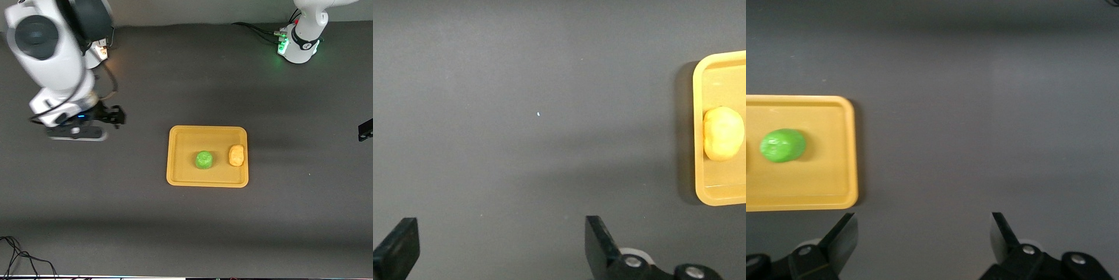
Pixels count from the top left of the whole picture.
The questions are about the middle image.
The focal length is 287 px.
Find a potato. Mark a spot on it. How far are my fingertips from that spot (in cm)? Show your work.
Where the fingertips would meet: at (502, 235), depth ≈ 16.4 cm
Potato: at (723, 134), depth ≈ 45.8 cm
Ahead = object depth - fingertip depth = 45.8 - 16.4 = 29.4 cm
Right of the fingertips ≈ 33.7 cm
Down from the fingertips ≈ -5.0 cm
Distance = sqrt(ahead^2 + right^2 + down^2) = sqrt(29.4^2 + 33.7^2 + (-5.0)^2) = 45.0 cm
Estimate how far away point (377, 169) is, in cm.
53.5
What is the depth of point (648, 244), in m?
0.549
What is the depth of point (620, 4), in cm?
48.1
